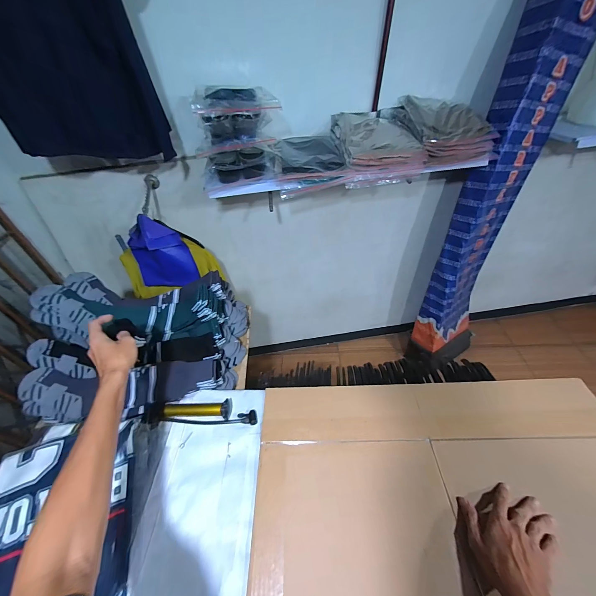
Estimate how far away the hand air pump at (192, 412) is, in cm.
61.7
